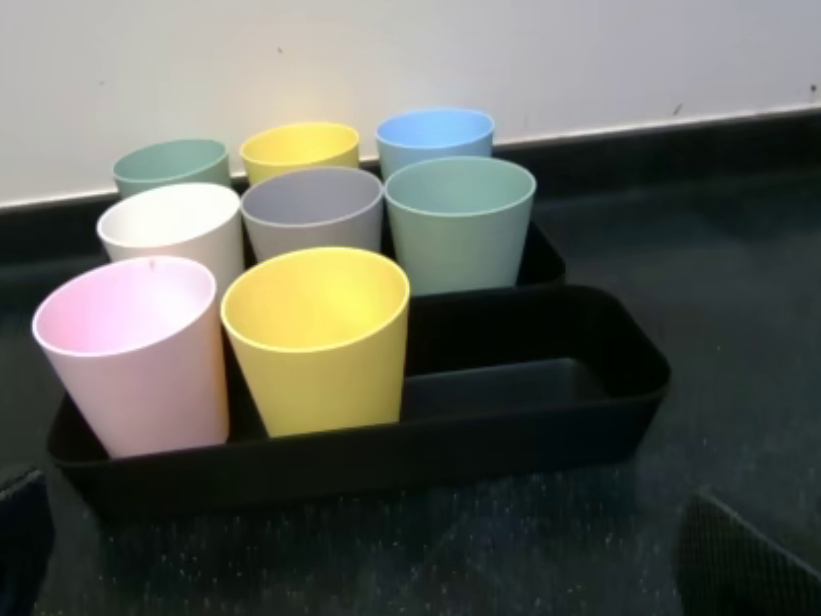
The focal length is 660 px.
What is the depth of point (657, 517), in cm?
26.5
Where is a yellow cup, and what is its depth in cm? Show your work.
Location: (317, 302)
Opposite edges: (308, 249), (331, 428)
Size in the image = sqrt((331 - 308)^2 + (428 - 249)^2) = 180 px
Actual size ≈ 8.1 cm
Distance = focal length * actual size / size in the image = 660 * 8.1 / 180 = 29.7 cm
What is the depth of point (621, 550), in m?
0.26
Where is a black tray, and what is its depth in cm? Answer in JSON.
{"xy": [538, 373], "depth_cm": 34.4}
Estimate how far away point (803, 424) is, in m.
0.30
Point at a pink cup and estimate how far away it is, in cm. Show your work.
Location: (124, 323)
Opposite edges: (118, 263), (145, 453)
Size in the image = sqrt((145 - 118)^2 + (453 - 263)^2) = 192 px
Actual size ≈ 8.7 cm
Distance = focal length * actual size / size in the image = 660 * 8.7 / 192 = 29.9 cm
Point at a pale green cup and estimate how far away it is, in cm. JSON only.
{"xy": [457, 195], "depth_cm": 37.5}
